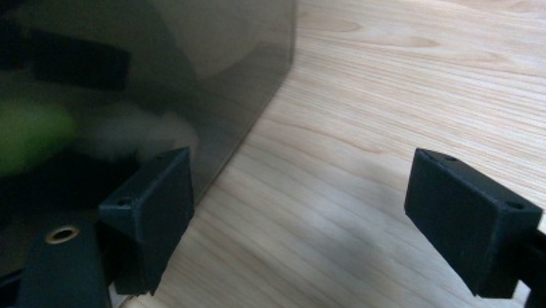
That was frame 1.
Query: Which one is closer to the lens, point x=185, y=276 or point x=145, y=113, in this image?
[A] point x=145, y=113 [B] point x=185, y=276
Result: [A]
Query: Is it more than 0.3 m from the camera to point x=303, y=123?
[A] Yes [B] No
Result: [B]
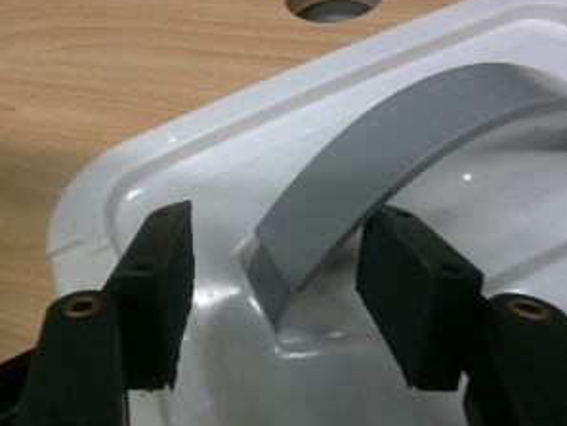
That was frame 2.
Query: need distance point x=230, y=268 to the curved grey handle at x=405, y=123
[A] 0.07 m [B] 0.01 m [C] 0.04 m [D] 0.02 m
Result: [A]
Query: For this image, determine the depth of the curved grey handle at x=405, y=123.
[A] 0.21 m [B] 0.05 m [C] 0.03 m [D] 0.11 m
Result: [D]
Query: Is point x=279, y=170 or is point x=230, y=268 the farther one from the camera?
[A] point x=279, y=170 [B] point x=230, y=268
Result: [A]
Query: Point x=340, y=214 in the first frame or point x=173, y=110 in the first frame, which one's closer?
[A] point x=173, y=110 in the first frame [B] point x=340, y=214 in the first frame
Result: [A]
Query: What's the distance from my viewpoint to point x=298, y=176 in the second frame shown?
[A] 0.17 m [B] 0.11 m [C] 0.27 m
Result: [B]
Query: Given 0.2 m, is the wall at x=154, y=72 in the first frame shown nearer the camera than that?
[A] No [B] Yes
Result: [B]
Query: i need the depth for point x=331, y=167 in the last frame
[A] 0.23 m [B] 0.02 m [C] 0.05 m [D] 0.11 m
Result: [D]
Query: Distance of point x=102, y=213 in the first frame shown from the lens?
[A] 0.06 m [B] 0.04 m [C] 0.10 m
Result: [A]
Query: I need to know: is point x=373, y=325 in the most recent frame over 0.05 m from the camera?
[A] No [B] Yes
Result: [B]
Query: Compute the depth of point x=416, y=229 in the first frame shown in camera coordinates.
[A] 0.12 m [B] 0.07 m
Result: [A]
